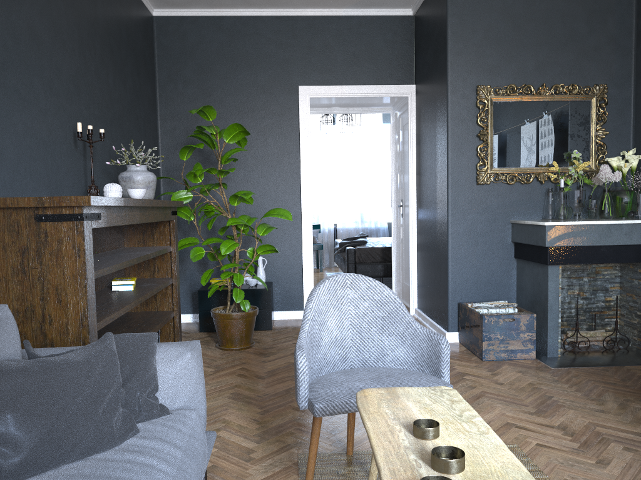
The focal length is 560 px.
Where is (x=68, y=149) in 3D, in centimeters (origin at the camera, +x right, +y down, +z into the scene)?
(-144, -57, 316)

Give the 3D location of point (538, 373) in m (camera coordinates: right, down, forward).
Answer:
(1.41, 0.81, 3.60)

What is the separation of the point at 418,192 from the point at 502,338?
1.93m

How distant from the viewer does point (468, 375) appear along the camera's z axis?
359 cm

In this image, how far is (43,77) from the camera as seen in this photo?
286 centimetres

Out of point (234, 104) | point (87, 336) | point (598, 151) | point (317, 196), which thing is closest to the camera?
point (87, 336)

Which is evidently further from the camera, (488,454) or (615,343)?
(615,343)

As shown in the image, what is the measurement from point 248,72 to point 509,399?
3814 millimetres

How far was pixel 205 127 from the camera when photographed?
14.5 feet

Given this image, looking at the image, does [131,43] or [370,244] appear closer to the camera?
[131,43]

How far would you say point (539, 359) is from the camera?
390 cm

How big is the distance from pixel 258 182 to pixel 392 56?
70.3 inches

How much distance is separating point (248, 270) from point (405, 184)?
2.46 m

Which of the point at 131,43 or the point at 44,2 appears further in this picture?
the point at 131,43

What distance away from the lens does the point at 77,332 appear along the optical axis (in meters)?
2.26

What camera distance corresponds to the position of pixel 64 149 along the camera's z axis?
311cm

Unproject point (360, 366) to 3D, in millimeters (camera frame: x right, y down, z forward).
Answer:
(174, 516, 2428)

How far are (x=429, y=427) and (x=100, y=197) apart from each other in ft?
5.36

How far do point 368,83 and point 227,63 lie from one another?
1.37 meters

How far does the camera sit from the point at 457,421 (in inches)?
56.4

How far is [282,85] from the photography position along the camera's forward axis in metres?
5.37

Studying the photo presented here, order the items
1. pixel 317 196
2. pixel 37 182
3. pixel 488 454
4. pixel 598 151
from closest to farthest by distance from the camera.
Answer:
pixel 488 454 < pixel 37 182 < pixel 598 151 < pixel 317 196

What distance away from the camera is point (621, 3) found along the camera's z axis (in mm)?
4350
